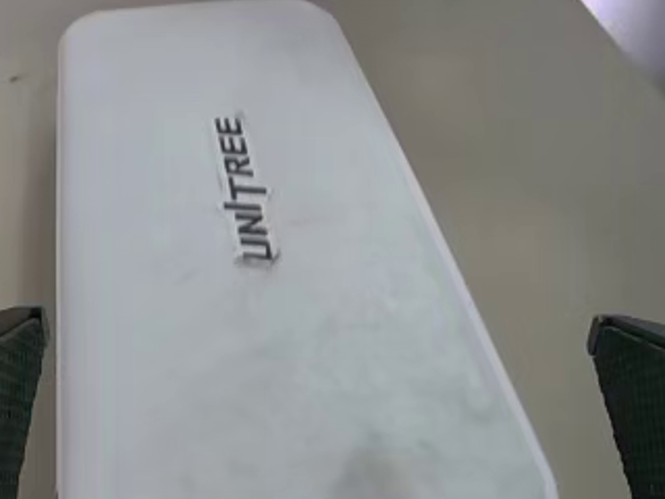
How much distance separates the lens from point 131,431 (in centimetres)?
13.2

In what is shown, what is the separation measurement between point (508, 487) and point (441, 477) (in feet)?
0.035

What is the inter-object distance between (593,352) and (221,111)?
0.122 m

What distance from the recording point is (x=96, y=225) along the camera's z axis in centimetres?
17.1

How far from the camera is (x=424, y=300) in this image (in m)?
0.162

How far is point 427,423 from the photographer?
0.460 ft

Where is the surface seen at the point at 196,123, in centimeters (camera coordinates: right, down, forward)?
(-3.3, -3.0, 19.9)

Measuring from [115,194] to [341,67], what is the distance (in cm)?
7.7

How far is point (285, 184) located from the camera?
184mm

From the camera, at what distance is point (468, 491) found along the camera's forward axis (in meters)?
0.131

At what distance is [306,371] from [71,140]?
88 mm

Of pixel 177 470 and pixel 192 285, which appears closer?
pixel 177 470

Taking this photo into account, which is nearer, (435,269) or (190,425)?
(190,425)

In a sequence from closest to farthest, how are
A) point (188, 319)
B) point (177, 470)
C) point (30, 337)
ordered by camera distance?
point (30, 337) < point (177, 470) < point (188, 319)

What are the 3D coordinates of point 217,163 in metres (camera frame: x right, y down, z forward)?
(-0.027, -0.020, 0.187)

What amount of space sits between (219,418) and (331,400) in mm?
20

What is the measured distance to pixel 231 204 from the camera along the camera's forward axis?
177 mm

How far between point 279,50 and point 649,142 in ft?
0.374

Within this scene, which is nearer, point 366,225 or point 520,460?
point 520,460

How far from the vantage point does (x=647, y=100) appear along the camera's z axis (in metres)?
0.269

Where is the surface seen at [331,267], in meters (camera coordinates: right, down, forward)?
(-0.001, 0.004, 0.167)

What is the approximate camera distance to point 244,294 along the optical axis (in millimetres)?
160

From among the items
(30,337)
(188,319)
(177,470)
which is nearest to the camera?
(30,337)
